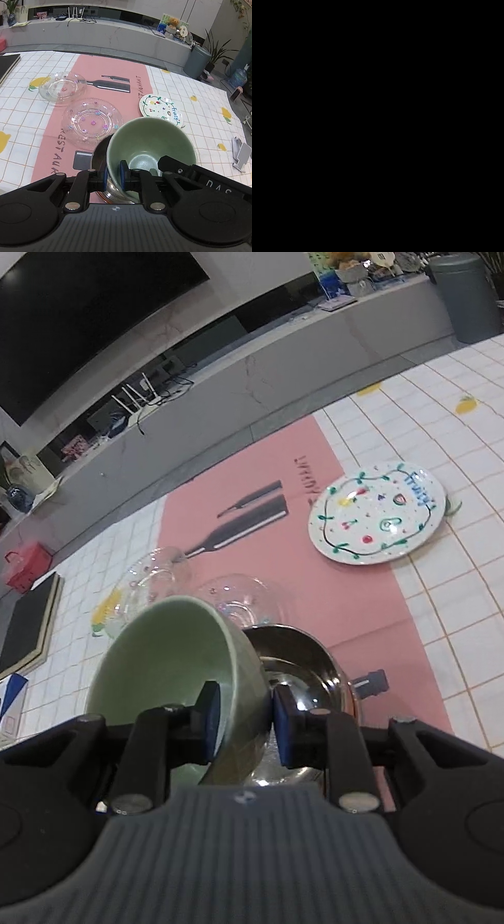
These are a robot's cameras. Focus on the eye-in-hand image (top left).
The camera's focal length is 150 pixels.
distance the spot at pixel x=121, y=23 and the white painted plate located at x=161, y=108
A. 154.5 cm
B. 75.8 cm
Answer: A. 154.5 cm
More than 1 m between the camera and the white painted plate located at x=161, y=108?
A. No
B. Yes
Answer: A. No
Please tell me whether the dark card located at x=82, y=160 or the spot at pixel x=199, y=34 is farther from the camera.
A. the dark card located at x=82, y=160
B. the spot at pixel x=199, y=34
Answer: B. the spot at pixel x=199, y=34
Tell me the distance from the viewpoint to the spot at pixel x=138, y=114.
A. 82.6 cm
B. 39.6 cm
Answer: B. 39.6 cm
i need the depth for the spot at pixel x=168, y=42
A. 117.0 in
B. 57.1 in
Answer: B. 57.1 in
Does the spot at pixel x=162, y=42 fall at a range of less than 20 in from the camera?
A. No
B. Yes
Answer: A. No
